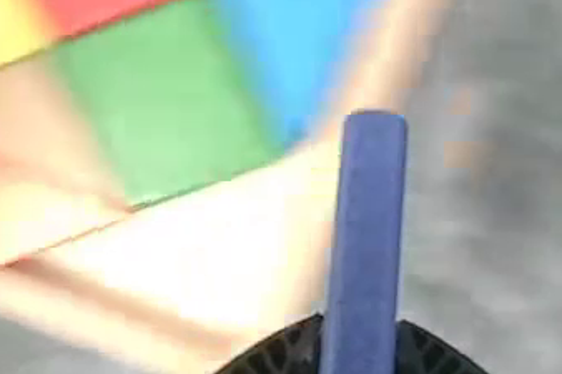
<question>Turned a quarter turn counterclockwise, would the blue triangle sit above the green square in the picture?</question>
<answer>yes</answer>
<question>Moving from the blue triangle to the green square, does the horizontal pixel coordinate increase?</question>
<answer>no</answer>
